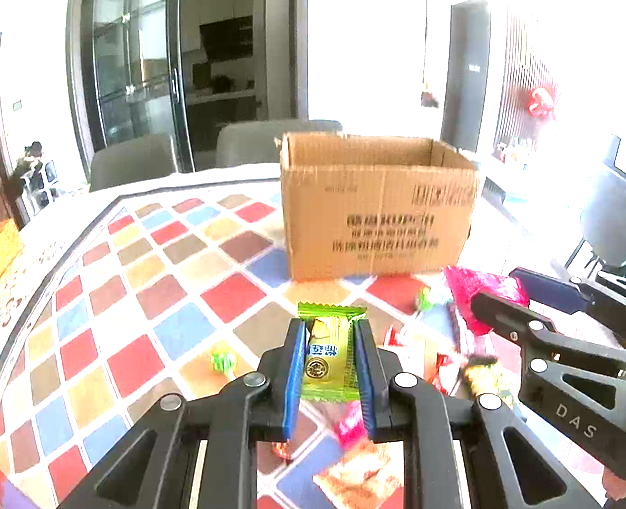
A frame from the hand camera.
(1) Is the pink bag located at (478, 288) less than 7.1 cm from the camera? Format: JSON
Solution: {"result": false}
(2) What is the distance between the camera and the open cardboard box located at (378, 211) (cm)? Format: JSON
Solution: {"result_cm": 29.1}
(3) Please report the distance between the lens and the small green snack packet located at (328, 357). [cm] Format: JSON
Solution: {"result_cm": 11.2}
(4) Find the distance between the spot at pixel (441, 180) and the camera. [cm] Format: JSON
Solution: {"result_cm": 26.8}
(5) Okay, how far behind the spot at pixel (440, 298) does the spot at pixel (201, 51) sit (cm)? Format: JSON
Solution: {"result_cm": 228.9}
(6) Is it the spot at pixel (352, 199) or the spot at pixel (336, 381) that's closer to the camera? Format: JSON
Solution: {"result": "spot at pixel (336, 381)"}
